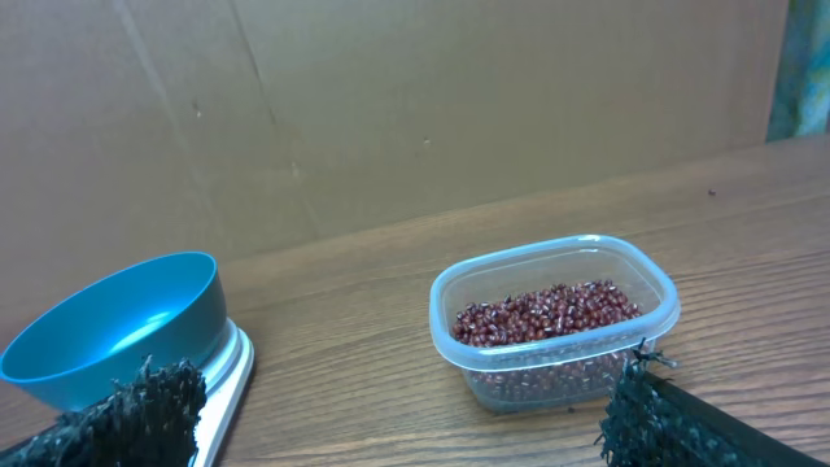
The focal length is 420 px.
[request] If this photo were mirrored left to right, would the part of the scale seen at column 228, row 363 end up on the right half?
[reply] Yes.
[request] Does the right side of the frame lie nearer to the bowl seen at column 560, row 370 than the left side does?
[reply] Yes.
